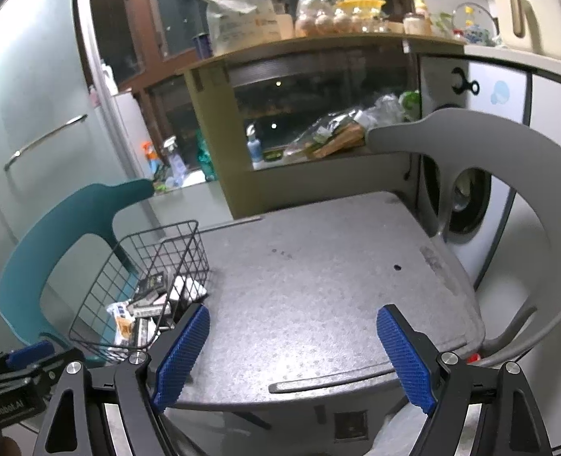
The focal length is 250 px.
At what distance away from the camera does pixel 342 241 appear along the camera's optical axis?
0.465 meters

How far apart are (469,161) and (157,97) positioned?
1.228 metres

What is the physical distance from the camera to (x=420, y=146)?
427 mm

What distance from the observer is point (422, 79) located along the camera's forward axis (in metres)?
0.691

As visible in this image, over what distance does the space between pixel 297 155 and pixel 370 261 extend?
2.392ft

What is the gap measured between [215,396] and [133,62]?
1.340 metres

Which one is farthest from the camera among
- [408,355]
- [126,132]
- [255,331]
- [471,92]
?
[126,132]

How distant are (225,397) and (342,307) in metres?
0.217

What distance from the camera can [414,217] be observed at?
47.7cm

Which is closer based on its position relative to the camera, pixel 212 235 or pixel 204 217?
pixel 212 235

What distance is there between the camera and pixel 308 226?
0.522 metres

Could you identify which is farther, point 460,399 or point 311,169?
point 311,169

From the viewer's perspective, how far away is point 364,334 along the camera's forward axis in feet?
1.006

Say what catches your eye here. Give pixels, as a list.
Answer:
- basket (104, 311)

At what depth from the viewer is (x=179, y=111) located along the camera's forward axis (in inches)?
39.59

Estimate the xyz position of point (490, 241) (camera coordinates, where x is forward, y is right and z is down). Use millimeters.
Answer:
(495, 576, 30)

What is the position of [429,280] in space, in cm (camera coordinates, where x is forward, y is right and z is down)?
(34.6, 24.4, 8.5)

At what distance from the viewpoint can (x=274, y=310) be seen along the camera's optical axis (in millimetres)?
371
